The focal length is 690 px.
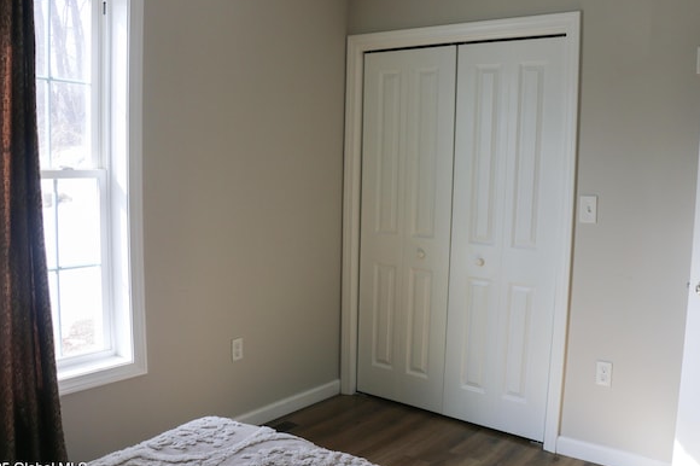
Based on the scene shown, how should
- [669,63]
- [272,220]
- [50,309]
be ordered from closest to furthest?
[50,309] → [669,63] → [272,220]

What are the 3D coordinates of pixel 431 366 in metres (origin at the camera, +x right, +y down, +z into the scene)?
(0.45, 0.74, 3.83)

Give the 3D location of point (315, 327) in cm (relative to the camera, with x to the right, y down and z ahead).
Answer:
(-20, 54, 396)

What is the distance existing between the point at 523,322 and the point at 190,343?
5.36 ft

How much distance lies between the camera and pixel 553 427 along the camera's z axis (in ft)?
11.0

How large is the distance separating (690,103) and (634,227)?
58 centimetres

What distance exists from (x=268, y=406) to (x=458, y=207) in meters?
1.46

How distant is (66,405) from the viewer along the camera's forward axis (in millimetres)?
2706

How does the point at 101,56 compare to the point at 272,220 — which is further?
the point at 272,220

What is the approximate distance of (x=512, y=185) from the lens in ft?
11.3

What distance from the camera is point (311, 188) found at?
12.6 feet

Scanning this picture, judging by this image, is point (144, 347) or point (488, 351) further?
point (488, 351)

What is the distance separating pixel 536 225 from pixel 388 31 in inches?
53.0

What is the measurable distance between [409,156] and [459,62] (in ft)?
1.87

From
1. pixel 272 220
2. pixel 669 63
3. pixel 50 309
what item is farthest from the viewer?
pixel 272 220

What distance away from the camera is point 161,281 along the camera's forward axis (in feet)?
10.0

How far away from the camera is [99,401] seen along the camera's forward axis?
2.83 metres

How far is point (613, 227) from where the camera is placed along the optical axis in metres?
3.15

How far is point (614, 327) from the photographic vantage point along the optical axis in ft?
10.4

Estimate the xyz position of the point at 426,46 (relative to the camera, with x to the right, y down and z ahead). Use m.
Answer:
(0.41, -1.00, 3.71)

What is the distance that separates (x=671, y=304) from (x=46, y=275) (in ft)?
8.38

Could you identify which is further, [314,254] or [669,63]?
[314,254]

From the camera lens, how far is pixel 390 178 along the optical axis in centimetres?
391
